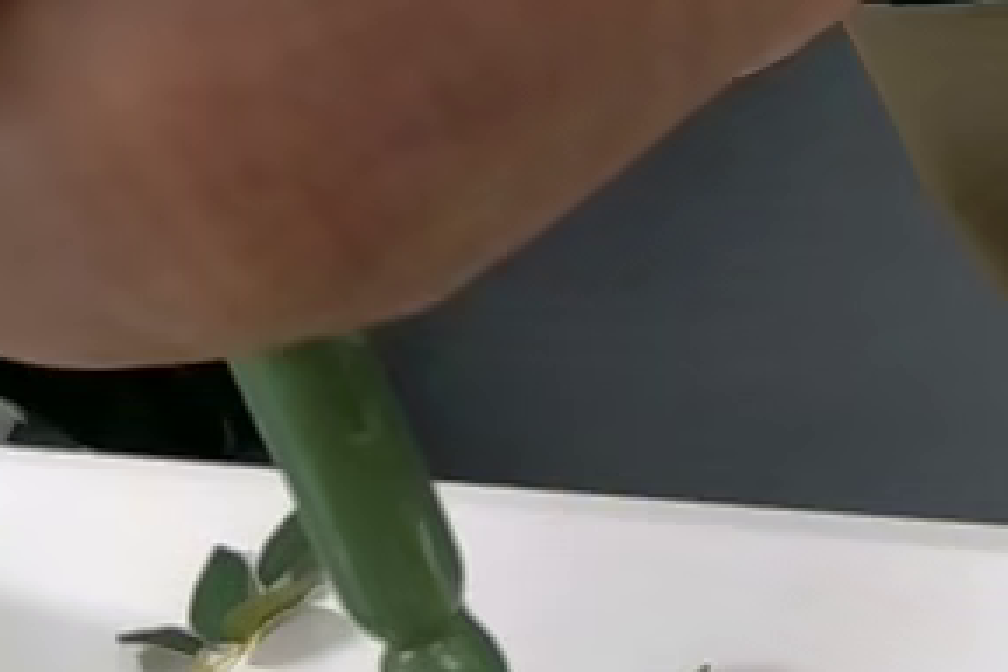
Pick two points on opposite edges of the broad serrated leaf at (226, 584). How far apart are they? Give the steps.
Real size ≈ 3.7 cm
Opposite edges: (204, 634), (240, 555)
Size in the image = √((240 − 204)² + (634 − 555)²) = 87 px
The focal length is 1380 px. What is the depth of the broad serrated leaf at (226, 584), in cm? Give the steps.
Depth = focal length × real size ÷ size in the image = 1380 × 3.7 ÷ 87 = 58.7 cm
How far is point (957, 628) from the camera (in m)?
0.440
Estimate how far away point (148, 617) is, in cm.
62.4
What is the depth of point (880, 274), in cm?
154.4
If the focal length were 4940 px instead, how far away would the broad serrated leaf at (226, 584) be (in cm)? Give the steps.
Depth = focal length × real size ÷ size in the image = 4940 × 3.7 ÷ 87 = 210.1 cm
